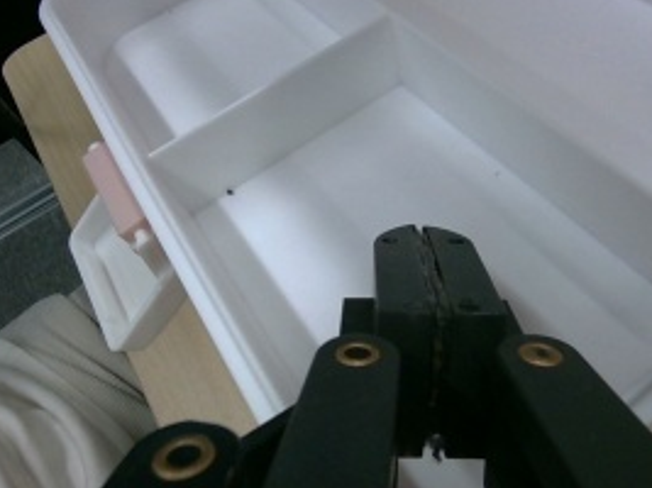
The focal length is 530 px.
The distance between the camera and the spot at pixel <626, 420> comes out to 5.0 cm.
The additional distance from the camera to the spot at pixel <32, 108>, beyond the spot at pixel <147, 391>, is 14.2 cm.
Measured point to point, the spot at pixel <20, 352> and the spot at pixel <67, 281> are 79.7 cm apart.
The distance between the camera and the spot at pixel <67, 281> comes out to 106.7 cm.
